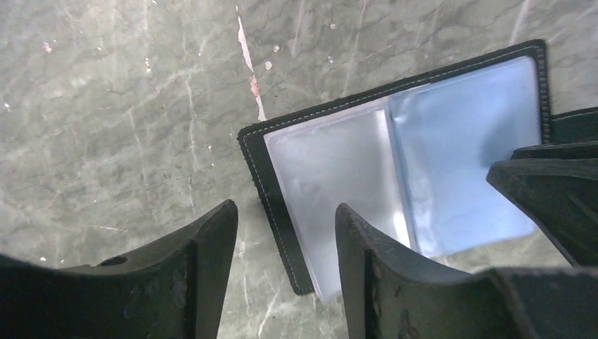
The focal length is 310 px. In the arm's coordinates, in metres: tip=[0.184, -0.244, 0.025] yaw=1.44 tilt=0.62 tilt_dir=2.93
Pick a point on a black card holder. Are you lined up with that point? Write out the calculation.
Black card holder: pixel (532, 49)
Spot straight below the gripper: (285, 194)
Offset right in the picture ~ 0.122 m
Offset up in the picture ~ 0.076 m
Picture right, in the arm's axes = (cos(yaw), sin(yaw)) = (cos(1.44), sin(1.44)) = (0.130, 0.991)
Picture up, in the arm's axes = (-sin(yaw), cos(yaw)) = (-0.991, 0.130)
Move = offset right * picture right + offset up * picture up = 0.122 * (0.130, 0.991) + 0.076 * (-0.991, 0.130) = (-0.059, 0.131) m
Target = tip + move = (0.184, -0.244) + (-0.059, 0.131) = (0.125, -0.113) m
Distance to move = sqrt((-0.059)**2 + 0.131**2) = 0.144 m
Lined up (within 0.02 m)? 0.144 >= 0.02, so no
